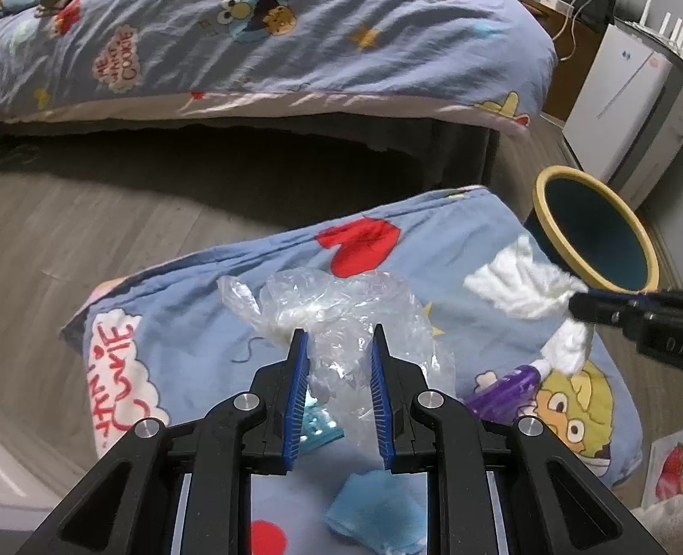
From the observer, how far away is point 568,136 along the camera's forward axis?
954mm

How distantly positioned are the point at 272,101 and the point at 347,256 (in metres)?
0.333

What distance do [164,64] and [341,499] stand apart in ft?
2.360

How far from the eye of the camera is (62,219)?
61.0cm

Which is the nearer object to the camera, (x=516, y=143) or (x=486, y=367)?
(x=486, y=367)

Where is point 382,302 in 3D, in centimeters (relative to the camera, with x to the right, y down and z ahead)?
(1.8, 1.1, 14.7)

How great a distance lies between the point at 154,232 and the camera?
24.30 inches

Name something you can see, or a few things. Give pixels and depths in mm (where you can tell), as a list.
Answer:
- bed (254,26): 428 mm
- crumpled clear plastic bag (340,315)
- white cabinet (631,106)
- blue cartoon-print cover (211,332): 278 mm
- blue face mask (374,512): 191 mm
- purple wrapper (507,394): 241 mm

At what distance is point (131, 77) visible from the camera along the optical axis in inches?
19.38

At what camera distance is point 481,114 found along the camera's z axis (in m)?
0.373

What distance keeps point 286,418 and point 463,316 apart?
0.272m

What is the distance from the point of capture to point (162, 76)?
0.492 m

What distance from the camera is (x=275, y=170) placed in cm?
74.1

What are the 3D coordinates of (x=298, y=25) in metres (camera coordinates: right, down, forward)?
(-0.070, -0.405, 0.420)

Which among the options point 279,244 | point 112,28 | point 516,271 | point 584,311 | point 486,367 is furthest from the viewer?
point 112,28

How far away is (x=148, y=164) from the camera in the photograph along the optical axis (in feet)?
2.381

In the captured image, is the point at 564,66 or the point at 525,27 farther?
the point at 564,66

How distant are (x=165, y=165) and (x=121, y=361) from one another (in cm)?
65.6
